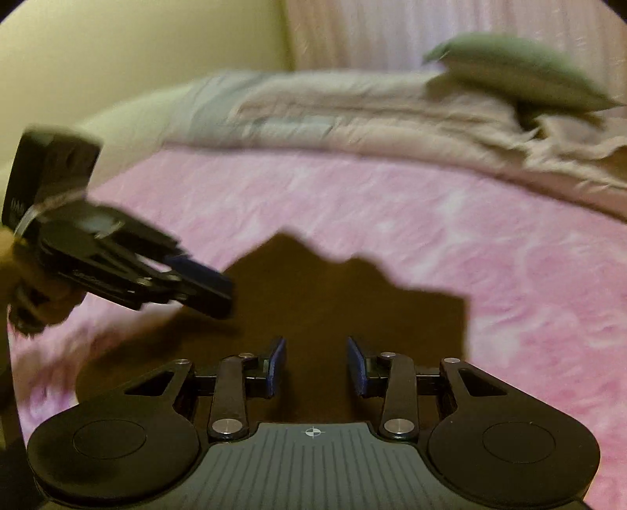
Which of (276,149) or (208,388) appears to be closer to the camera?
(208,388)

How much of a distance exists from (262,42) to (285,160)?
1.25 metres

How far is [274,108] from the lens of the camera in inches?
24.20

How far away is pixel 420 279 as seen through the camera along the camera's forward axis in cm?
27.2

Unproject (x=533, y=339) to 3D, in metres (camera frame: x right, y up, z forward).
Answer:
(0.189, -0.057, 0.186)

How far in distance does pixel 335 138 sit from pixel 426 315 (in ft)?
1.52

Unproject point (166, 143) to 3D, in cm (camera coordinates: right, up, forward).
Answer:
(-53.5, 47.5, 89.7)

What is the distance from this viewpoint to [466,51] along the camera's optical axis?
327 mm

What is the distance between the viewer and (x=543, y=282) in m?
0.23

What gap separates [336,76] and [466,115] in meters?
0.32

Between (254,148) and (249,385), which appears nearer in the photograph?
(249,385)

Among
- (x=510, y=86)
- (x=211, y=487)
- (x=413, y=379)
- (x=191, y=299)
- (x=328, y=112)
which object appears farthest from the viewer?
(x=328, y=112)

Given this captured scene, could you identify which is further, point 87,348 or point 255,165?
point 255,165

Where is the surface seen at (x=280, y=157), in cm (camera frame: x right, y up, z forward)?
(-6.7, 24.9, 59.4)

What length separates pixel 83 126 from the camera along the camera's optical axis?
72.8 cm

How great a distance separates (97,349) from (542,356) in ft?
1.33

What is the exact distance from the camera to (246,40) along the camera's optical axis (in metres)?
1.16

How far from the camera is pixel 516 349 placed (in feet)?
0.60

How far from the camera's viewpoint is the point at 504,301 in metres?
0.23

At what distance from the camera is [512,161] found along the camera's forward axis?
0.37 metres

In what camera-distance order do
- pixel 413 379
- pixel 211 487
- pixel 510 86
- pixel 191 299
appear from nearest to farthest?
pixel 211 487 → pixel 413 379 → pixel 191 299 → pixel 510 86

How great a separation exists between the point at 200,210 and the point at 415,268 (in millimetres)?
357

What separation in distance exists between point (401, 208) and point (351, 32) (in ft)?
4.49
